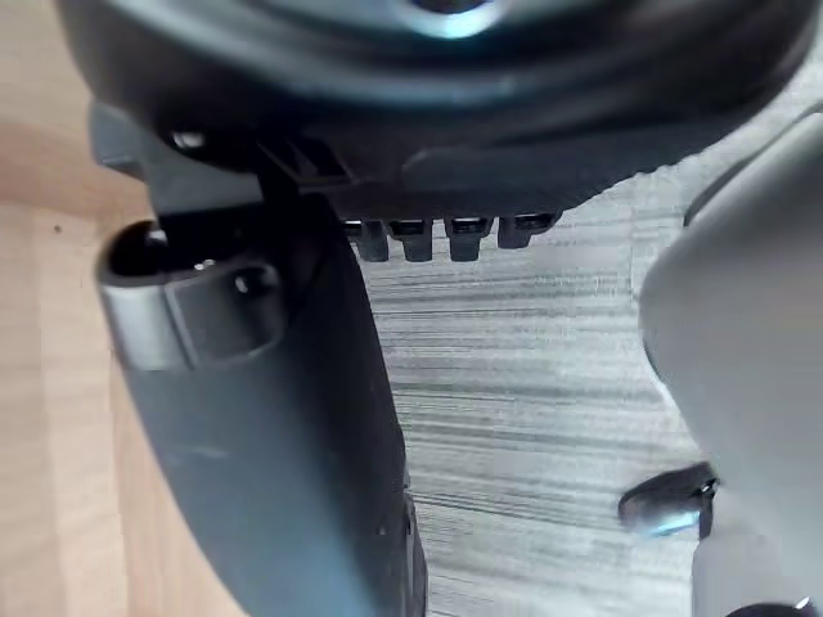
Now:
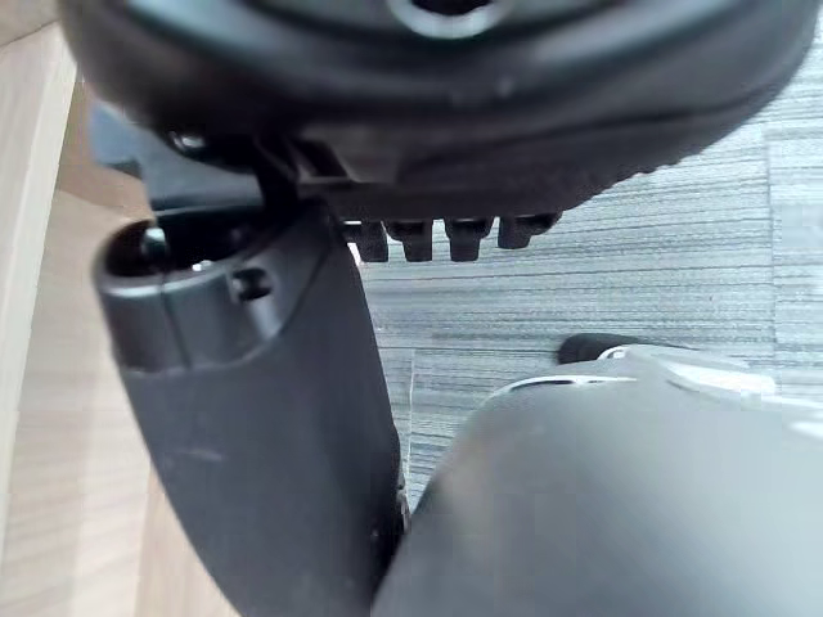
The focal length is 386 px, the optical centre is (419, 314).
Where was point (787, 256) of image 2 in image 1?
[655, 204]
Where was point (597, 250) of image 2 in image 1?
hidden
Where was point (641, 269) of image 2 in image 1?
hidden
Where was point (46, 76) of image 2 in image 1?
out of view
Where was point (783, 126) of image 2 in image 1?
hidden
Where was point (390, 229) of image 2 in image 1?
on the gripper
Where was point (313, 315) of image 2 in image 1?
on the gripper
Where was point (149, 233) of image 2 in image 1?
on the gripper
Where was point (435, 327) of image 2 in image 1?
hidden
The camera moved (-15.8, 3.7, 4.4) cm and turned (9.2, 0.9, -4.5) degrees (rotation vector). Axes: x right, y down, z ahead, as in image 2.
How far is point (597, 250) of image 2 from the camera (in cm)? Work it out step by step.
In image 1: hidden, so can't triangulate
Depth ≈ 56.4 cm
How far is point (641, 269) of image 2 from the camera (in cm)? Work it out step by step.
In image 1: hidden, so can't triangulate
Depth ≈ 54.2 cm
